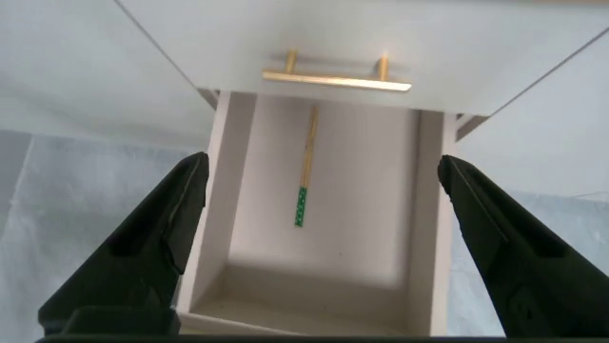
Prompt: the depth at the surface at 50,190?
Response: 1012mm.

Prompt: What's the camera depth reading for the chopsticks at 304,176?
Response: 603mm.

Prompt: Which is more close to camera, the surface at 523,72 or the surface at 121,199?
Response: The surface at 523,72.

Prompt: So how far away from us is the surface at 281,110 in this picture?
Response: 619mm.

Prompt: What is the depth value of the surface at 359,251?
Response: 578mm.

